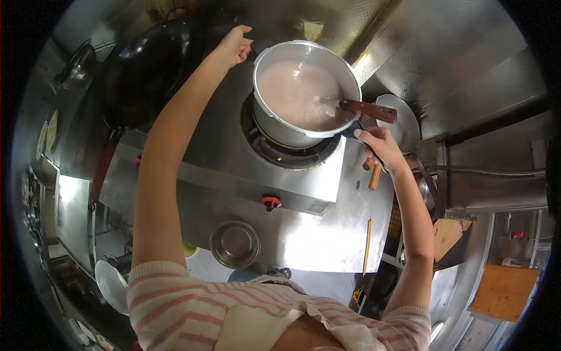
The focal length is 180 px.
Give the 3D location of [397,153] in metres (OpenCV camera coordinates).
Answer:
(0.218, -0.043, 0.299)

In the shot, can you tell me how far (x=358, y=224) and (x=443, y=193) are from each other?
14.57 inches

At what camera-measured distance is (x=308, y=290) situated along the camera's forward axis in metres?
1.251

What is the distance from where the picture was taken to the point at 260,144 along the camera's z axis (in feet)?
1.479

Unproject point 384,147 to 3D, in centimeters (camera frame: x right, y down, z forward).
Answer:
(18.9, -5.4, 30.3)

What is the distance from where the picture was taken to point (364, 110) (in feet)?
1.002

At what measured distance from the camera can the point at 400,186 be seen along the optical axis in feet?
1.019

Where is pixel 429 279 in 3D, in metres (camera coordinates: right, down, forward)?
(0.276, 0.200, 0.216)

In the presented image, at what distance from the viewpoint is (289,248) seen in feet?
2.025

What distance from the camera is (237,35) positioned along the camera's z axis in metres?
0.249

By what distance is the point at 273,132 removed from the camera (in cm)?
41.5

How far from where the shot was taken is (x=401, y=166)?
0.300 metres

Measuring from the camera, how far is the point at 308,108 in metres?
0.384
